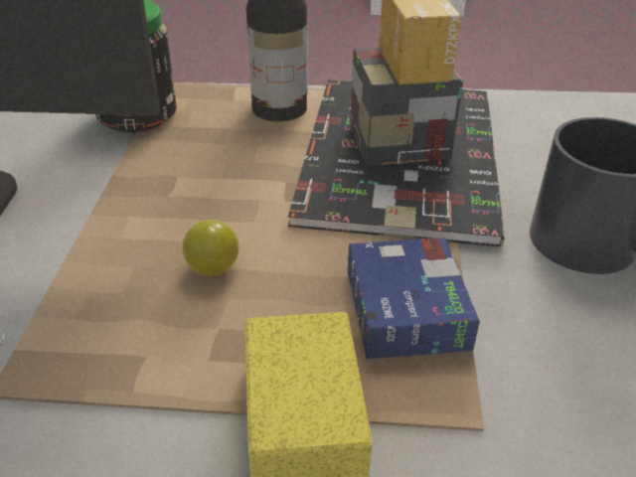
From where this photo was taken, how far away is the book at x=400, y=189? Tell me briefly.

Maybe 55.0 centimeters.

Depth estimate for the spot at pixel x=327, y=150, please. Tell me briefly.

Roughly 59.6 centimeters from the viewpoint.

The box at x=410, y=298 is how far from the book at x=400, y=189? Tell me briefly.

About 14.8 centimeters.

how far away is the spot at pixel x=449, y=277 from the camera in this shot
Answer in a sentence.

I'd say 44.1 centimeters.

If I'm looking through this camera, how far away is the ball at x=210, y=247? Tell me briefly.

45.5 centimeters from the camera.

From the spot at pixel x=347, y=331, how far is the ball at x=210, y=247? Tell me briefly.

About 12.2 centimeters apart.

